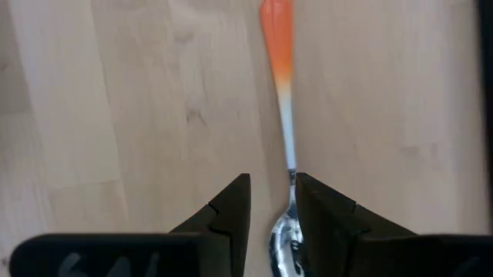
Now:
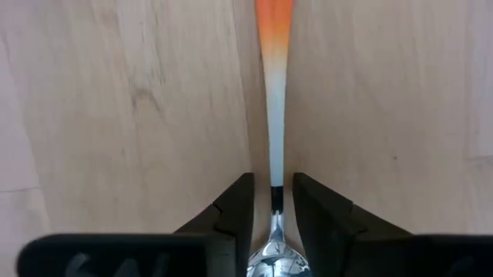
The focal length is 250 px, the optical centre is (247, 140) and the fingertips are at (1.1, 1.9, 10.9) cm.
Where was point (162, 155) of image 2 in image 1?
[206, 153]
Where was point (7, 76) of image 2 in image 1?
[106, 104]
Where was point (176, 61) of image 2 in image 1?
[216, 92]
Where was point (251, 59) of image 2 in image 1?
[264, 91]
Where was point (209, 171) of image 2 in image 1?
[238, 163]
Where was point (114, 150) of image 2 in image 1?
[173, 151]
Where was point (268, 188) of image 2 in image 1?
[285, 170]
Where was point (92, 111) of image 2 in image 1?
[160, 125]
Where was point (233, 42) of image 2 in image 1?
[252, 80]
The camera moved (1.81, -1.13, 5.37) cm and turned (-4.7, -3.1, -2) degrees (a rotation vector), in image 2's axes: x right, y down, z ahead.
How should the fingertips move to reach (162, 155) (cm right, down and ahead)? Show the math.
Match in image 1: (206, 153)
Lens distortion: small
Corrected for the turn = (206, 153) rotated by (4.7, 3.1, 2) degrees = (220, 131)
Shift in x = 220 - 162 = 58 px
Pixels from centre = 220 - 247 = -27 px
Depth = (focal length * move right - pixels from centre * move ahead) / shift = (250 * 1.81 - (-27) * 5.37) / 58 = (452.5 - (-144.99)) / 58 = 597.49 / 58 = 10.3 cm
Right of the camera = (x - centre x) * depth / focal length = (162 - 247) * 10.3 / 250 = -3.5 cm
Down from the camera = (y - centre y) * depth / focal length = (155 - 140) * 10.3 / 250 = 0.6 cm
From the fingertips = (right, down, depth) - fingertips = (-3.5, 0.6, 10.3) - (1.1, 1.9, 10.9) = (-4.6, -1.3, -0.6) cm
Between the fingers? maybe
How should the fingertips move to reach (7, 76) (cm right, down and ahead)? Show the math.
Match in image 1: (106, 104)
Lens distortion: small
Corrected for the turn = (106, 104) rotated by (4.7, 3.1, 2) degrees = (123, 79)
Shift in x = 123 - 7 = 116 px
Pixels from centre = 123 - 247 = -124 px
Depth = (focal length * move right - pixels from centre * move ahead) / shift = (250 * 1.81 - (-124) * 5.37) / 116 = (452.5 - (-665.88)) / 116 = 1118.38 / 116 = 9.6 cm
Right of the camera = (x - centre x) * depth / focal length = (7 - 247) * 9.6 / 250 = -9.2 cm
Down from the camera = (y - centre y) * depth / focal length = (76 - 140) * 9.6 / 250 = -2.5 cm
From the fingertips = (right, down, depth) - fingertips = (-9.2, -2.5, 9.6) - (1.1, 1.9, 10.9) = (-10.3, -4.4, -1.3) cm
Between the fingers? no
